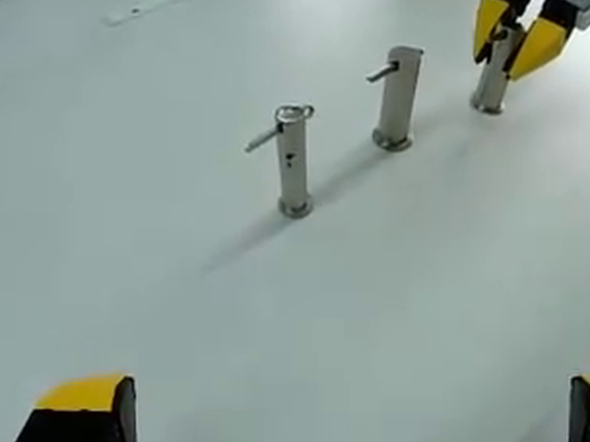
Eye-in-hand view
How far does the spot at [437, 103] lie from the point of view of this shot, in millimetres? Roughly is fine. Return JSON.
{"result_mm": 288}

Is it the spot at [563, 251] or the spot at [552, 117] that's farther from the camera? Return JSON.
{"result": "spot at [552, 117]"}

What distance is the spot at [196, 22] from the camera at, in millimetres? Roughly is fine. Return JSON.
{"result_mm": 407}

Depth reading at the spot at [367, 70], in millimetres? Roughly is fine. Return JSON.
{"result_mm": 322}

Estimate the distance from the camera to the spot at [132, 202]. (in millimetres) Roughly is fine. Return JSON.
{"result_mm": 236}

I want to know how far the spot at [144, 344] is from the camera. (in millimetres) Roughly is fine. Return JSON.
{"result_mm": 178}

